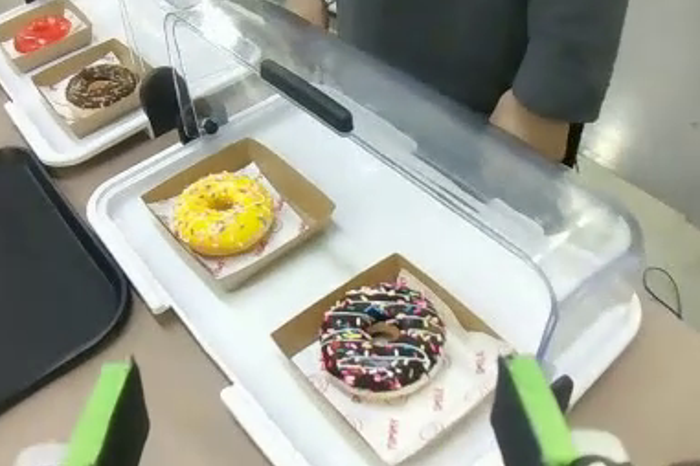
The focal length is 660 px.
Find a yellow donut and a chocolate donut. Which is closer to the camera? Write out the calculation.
Yellow donut: pixel (225, 213), depth ≈ 58.0 cm
Chocolate donut: pixel (98, 85), depth ≈ 78.5 cm
Comparison: 58.0 < 78.5
Closer: yellow donut
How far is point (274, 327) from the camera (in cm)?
52.8
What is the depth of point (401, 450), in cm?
42.9
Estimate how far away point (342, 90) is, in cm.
44.3
